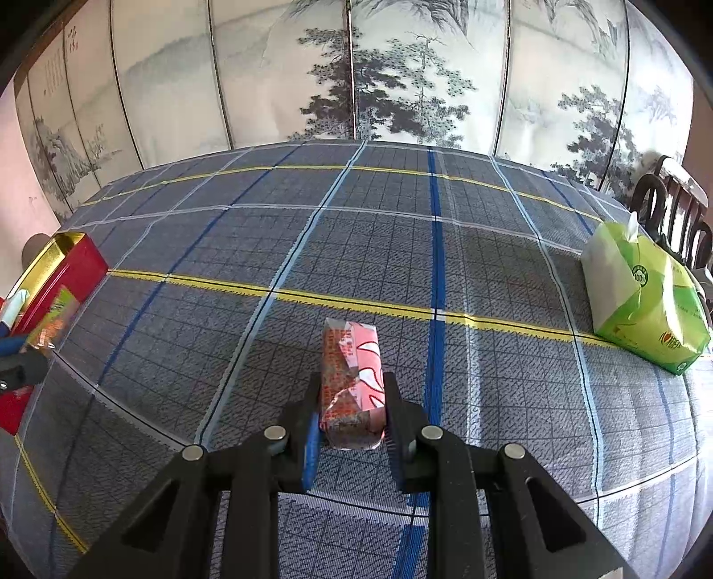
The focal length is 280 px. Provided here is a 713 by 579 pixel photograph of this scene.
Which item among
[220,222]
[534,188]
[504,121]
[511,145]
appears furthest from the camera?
[511,145]

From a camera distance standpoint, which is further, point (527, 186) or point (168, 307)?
point (527, 186)

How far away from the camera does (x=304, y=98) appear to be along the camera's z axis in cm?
68.5

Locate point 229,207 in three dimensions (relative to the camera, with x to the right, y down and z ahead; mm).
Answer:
(-130, -107, 258)

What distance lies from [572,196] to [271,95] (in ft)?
2.969

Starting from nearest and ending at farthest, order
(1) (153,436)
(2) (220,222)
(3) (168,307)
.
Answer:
(1) (153,436)
(3) (168,307)
(2) (220,222)

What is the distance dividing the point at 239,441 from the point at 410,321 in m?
0.111

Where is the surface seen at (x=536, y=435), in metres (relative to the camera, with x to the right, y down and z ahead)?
(0.092, 0.063, 0.103)

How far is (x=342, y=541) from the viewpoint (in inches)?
3.21

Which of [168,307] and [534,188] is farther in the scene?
[534,188]

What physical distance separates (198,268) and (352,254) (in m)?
0.123

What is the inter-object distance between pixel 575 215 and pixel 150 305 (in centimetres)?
46.4

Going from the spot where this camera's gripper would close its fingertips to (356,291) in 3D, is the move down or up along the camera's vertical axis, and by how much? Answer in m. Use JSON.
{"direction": "up", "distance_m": 0.047}

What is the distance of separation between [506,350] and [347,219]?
0.533ft

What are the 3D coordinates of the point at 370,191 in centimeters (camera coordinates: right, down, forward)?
(2.0, -11.9, 26.1)

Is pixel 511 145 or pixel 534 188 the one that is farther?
pixel 511 145

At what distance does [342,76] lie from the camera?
607 mm

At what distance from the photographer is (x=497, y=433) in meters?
0.107

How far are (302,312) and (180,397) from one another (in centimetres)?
8.9

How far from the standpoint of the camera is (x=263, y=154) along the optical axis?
1.241 feet

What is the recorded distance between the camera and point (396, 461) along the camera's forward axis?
0.072 meters

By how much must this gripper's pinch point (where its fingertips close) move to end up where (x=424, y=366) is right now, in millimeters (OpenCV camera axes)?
(37, -7, 5)

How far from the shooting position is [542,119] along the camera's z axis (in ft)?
1.928

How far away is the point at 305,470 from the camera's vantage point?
0.067 m

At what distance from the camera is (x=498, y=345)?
0.459 ft

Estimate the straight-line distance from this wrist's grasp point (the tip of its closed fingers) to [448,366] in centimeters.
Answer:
5.0

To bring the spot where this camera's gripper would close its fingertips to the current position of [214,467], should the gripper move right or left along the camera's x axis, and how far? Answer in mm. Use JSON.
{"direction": "left", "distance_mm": 41}
